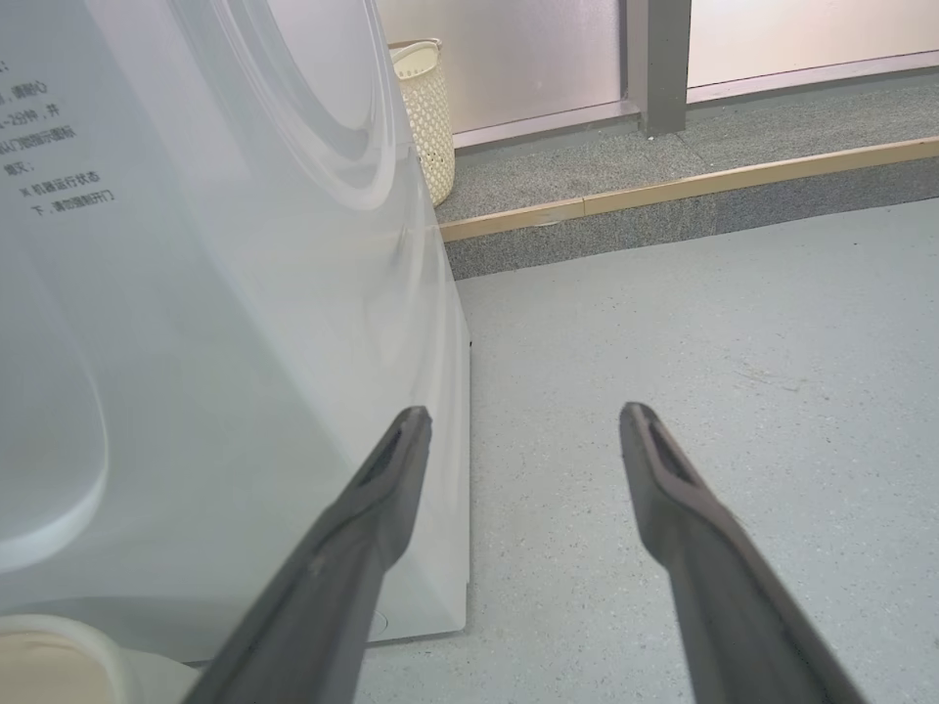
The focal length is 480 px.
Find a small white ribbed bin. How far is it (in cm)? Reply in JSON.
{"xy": [416, 55], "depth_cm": 73.0}
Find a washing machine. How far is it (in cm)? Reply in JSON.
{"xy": [181, 321], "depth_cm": 18.5}
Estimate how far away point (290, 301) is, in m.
0.217
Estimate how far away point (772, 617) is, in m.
0.061
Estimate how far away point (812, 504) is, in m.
0.499
